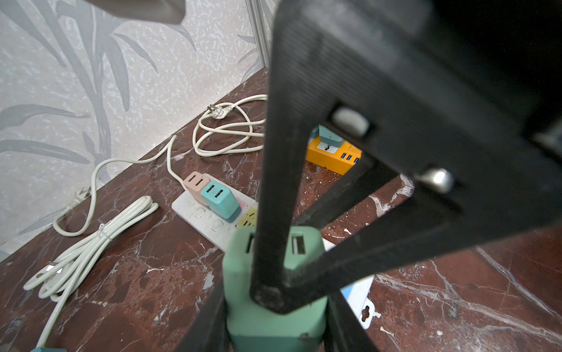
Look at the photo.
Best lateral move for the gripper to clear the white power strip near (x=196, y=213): right.
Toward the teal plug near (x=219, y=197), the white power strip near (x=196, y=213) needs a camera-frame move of 5.1 cm to the right, 2.8 cm up and 4.9 cm back.
